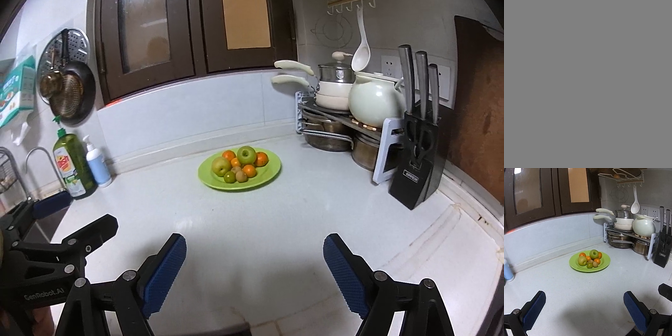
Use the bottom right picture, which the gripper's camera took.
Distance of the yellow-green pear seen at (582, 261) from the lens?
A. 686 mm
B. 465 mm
B.
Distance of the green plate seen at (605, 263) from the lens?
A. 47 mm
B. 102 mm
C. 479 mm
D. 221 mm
C.
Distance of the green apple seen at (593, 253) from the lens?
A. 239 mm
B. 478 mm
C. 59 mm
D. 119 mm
B.
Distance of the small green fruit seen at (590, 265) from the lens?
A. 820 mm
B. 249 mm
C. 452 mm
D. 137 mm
C.
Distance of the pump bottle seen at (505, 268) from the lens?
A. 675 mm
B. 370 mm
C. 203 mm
B.
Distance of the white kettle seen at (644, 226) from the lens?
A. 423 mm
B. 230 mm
A.
